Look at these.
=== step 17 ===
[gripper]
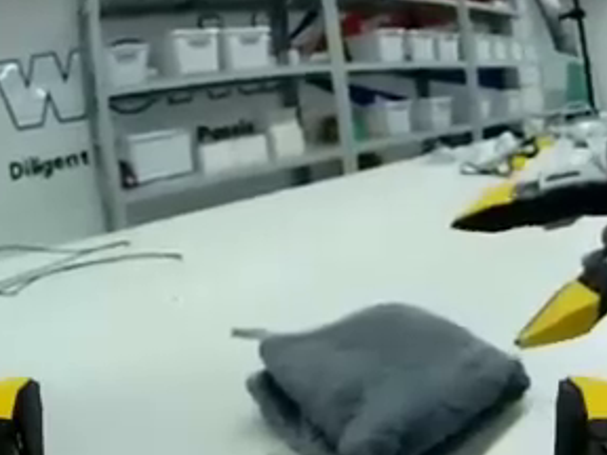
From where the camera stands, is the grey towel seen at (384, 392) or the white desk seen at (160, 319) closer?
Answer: the grey towel
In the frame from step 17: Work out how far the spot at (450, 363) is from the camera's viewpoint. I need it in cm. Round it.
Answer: 33 cm
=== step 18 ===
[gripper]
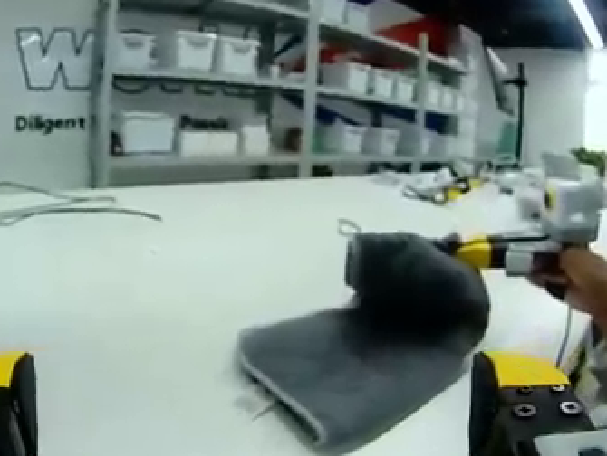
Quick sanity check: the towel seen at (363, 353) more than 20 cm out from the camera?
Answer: yes
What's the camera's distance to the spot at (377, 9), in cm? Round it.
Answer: 410 cm
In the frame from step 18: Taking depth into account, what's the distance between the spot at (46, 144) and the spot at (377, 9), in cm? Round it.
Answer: 393 cm
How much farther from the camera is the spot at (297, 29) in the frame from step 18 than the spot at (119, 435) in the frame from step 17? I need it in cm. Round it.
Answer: 278 cm
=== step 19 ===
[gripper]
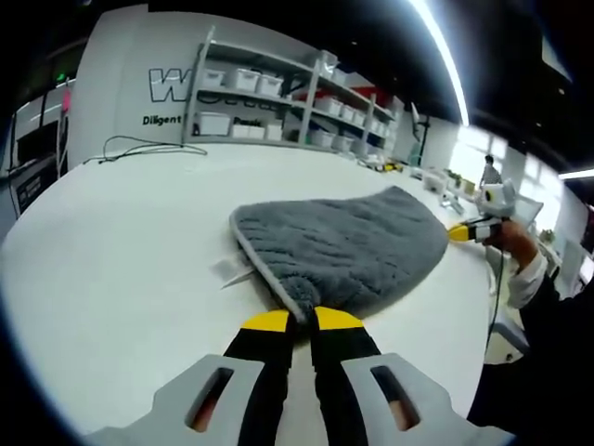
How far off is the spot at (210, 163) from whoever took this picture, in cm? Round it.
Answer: 49 cm
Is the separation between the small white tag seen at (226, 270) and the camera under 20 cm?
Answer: yes
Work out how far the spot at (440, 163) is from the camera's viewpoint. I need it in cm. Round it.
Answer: 450 cm
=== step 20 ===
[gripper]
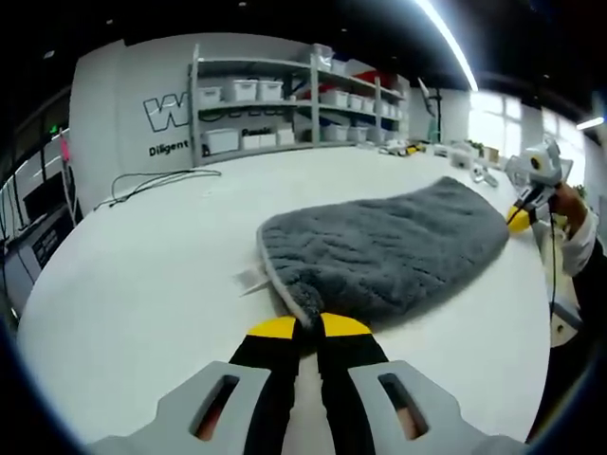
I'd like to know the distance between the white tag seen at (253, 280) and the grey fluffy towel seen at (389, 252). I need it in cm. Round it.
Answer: 12 cm
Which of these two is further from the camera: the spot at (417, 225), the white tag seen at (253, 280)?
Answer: the spot at (417, 225)
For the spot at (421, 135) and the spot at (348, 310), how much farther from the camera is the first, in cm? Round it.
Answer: 451 cm
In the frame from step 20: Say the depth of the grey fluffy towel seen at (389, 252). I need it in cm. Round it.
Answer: 16 cm
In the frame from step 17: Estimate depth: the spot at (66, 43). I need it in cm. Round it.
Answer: 265 cm
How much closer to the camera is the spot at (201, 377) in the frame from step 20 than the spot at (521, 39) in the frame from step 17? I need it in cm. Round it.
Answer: 484 cm
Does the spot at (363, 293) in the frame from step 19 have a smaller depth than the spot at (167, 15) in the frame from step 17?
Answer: yes
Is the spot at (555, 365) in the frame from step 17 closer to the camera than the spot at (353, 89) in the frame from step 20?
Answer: yes
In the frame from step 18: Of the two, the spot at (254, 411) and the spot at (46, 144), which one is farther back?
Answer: the spot at (46, 144)
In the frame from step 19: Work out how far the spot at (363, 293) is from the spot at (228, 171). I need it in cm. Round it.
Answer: 42 cm
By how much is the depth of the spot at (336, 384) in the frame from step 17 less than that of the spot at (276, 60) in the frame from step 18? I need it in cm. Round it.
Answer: 299 cm
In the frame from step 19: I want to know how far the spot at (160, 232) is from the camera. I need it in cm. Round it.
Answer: 18 cm
